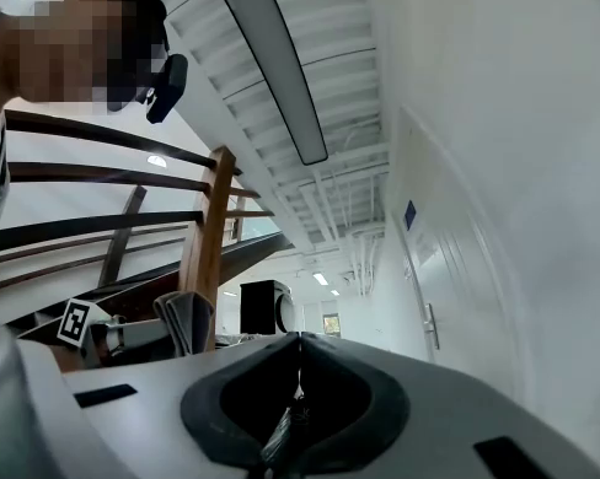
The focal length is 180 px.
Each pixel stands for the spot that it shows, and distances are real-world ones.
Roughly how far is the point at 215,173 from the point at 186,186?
0.269 metres

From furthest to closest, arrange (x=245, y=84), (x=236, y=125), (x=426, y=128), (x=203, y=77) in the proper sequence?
(x=236, y=125) > (x=245, y=84) > (x=203, y=77) > (x=426, y=128)

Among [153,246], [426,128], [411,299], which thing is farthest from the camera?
[153,246]

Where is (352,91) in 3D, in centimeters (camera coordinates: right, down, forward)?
(41.6, -118.1, 122.3)

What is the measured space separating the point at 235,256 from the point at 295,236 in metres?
1.419

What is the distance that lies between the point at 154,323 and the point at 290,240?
104.12 inches

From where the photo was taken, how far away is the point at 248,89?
1.168 m

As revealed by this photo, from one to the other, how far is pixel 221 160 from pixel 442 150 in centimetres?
133.8

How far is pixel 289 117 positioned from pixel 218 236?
2.869ft

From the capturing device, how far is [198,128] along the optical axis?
1.159m

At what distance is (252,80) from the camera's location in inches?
43.79

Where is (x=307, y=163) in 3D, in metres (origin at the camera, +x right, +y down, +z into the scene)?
(0.065, -0.611, 1.435)

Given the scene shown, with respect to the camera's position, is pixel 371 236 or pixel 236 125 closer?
pixel 236 125

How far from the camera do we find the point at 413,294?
5.101 feet

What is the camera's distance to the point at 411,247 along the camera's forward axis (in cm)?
145.2

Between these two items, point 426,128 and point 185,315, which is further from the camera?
point 426,128

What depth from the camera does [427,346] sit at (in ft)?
3.951

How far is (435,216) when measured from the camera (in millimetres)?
905

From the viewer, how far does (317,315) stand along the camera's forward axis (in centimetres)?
463.2

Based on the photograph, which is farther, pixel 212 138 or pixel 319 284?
pixel 319 284

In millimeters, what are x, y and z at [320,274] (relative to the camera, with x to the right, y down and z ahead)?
(462, 798, 4157)

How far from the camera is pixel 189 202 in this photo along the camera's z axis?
8.415ft

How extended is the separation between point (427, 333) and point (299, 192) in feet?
6.513
